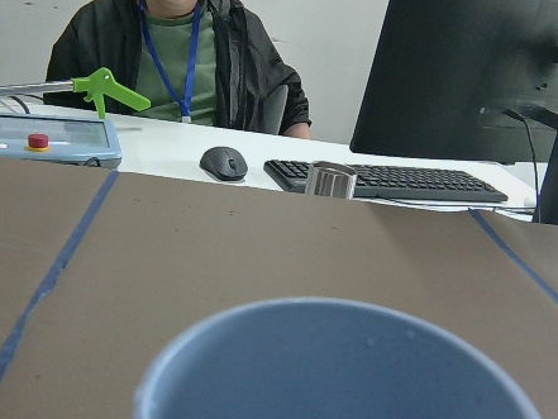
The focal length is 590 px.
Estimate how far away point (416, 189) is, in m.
1.04
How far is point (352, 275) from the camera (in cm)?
47.2
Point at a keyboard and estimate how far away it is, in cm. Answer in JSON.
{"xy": [378, 180], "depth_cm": 104.7}
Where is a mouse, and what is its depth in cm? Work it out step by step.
Pixel: (224, 161)
Endpoints: (200, 163), (246, 163)
Span in pixels = 246 - 200 = 46 px
Real span ~ 7.9 cm
Depth = focal length * real span / span in pixels = 590 * 7.9 / 46 = 101.3 cm
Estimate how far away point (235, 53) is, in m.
1.41
